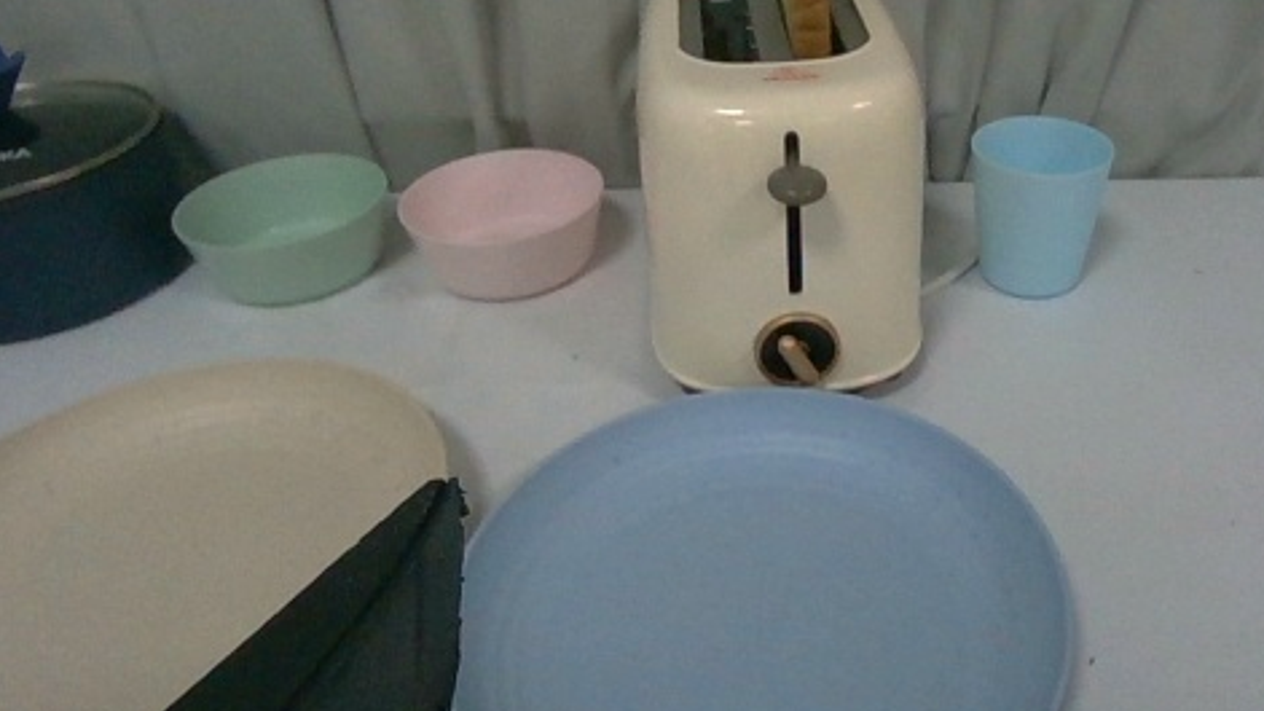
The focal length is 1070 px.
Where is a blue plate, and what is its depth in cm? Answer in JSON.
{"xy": [771, 615], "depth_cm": 41.3}
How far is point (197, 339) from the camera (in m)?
0.59
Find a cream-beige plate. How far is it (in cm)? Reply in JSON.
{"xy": [103, 554], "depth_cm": 44.7}
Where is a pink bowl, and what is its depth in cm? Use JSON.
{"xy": [484, 205], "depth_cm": 68.2}
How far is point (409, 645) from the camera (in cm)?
8.5
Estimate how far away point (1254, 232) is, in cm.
67.9
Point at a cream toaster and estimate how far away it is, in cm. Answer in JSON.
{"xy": [782, 165], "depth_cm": 45.7}
